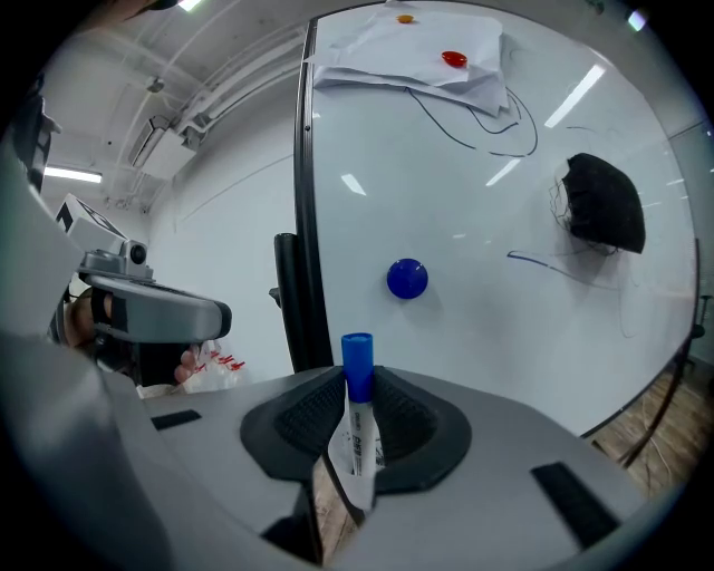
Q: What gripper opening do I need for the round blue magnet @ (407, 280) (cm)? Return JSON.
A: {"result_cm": 3.0}
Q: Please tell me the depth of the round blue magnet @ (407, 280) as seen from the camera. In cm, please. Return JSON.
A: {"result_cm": 11.7}
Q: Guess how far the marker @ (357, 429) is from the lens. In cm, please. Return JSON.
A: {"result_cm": 9.3}
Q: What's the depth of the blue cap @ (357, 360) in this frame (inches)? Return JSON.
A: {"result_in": 3.9}
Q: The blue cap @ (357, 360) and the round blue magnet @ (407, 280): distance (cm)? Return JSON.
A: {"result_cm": 6.4}
